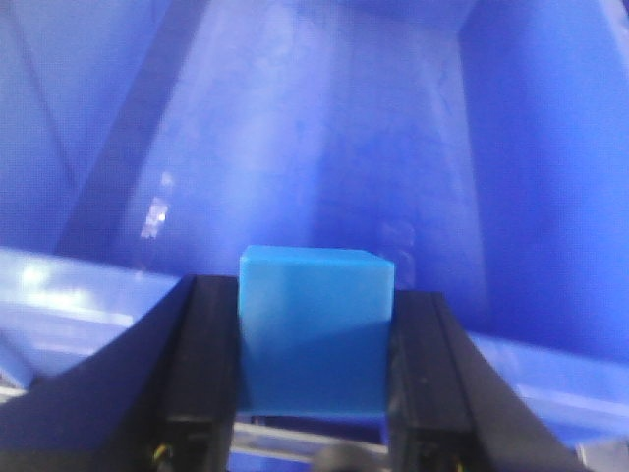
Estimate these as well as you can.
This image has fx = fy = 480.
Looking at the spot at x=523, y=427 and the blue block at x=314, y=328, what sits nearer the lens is the spot at x=523, y=427.
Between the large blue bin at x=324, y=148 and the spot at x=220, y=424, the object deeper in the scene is the large blue bin at x=324, y=148.
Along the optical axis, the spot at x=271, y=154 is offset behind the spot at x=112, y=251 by 0.073 metres.
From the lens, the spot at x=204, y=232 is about 0.350 metres away.
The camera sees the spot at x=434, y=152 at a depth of 0.441 metres.
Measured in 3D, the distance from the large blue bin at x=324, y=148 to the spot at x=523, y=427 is 0.359 metres.
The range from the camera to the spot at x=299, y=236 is 0.364 metres.
